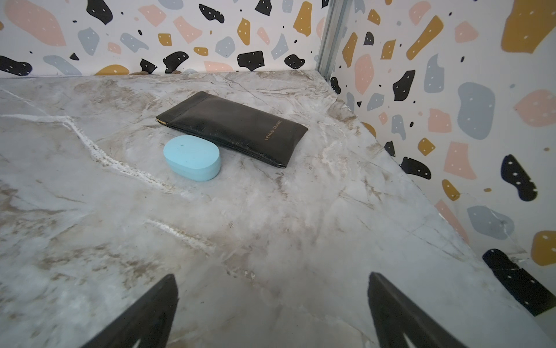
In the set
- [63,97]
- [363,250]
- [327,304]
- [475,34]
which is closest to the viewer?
[327,304]

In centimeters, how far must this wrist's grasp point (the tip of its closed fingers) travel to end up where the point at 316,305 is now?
7.8

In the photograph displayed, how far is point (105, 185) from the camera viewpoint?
0.645 feet

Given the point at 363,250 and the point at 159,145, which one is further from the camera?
the point at 159,145

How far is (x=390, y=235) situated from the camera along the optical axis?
0.636 ft

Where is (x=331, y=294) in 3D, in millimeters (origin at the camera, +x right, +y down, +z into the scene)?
(46, 90, 156)

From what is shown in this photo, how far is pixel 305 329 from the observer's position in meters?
0.140

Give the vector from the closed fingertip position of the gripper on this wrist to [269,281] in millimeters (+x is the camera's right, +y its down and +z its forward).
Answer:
(-4, 31, 62)

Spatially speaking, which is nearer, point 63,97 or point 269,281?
point 269,281

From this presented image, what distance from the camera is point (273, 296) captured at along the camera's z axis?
0.151 metres

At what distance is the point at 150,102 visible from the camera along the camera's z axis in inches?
11.48

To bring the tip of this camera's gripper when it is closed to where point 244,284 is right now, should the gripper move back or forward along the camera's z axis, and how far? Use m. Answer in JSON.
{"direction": "forward", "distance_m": 0.059}

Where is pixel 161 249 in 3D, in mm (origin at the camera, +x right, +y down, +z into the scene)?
(-95, 60, 164)

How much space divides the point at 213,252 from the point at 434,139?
30.7 cm

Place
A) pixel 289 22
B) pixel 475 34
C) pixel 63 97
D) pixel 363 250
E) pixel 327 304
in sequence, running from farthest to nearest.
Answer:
pixel 289 22
pixel 63 97
pixel 475 34
pixel 363 250
pixel 327 304

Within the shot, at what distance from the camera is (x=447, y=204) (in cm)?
26.0

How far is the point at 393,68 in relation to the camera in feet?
1.017

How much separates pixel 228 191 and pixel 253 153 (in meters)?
0.048

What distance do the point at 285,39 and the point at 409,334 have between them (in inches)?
18.31

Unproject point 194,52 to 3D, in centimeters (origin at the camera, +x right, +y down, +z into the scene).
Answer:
(-15.6, -21.9, 38.2)

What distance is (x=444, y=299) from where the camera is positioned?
162 mm

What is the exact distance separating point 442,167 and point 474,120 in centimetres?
6.2

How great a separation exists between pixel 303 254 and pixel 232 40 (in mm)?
392

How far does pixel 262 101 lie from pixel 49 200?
0.273 meters

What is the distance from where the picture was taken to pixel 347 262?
17.3 cm

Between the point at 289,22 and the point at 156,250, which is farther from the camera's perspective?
the point at 289,22

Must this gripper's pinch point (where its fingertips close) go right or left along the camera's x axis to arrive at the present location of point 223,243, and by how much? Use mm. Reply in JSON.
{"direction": "left", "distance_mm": 45}
